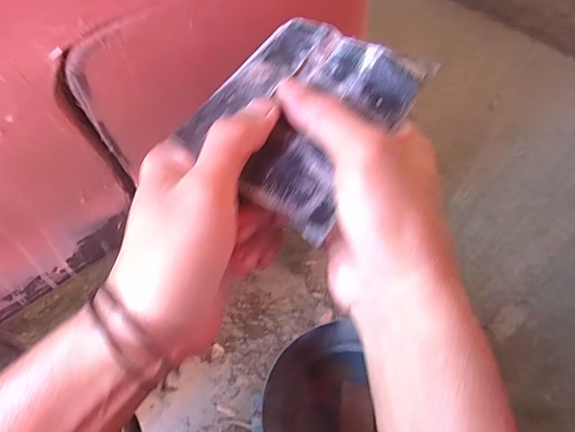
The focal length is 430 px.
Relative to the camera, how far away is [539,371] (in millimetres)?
768

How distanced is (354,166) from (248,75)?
9.4 cm

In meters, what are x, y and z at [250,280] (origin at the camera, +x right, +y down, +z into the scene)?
(-0.080, 0.140, 0.927)

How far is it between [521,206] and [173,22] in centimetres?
99.2

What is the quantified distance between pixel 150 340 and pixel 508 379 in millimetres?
803

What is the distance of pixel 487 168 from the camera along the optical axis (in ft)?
3.534

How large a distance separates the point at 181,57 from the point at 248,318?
67.3 centimetres

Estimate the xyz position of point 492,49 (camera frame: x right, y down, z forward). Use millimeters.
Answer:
(640, -519, 1331)

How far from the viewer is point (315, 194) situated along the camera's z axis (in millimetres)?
221

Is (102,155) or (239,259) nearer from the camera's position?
(239,259)

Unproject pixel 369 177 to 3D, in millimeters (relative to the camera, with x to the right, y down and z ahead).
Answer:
(38, -18, 195)

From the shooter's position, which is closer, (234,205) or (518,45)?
(234,205)

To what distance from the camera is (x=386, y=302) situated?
7.94 inches

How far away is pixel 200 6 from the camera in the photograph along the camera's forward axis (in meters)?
0.256

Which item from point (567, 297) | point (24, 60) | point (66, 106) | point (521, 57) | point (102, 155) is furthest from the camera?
point (521, 57)

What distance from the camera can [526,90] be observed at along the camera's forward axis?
4.048 feet

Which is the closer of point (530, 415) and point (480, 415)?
point (480, 415)

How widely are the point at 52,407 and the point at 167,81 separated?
19.9cm

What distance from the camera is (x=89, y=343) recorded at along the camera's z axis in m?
0.191

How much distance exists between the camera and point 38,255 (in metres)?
0.345

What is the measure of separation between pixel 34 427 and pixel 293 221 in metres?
0.148

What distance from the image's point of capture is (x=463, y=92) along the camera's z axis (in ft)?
4.093

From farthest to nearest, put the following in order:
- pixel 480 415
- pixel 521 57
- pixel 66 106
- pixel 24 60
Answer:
1. pixel 521 57
2. pixel 66 106
3. pixel 24 60
4. pixel 480 415
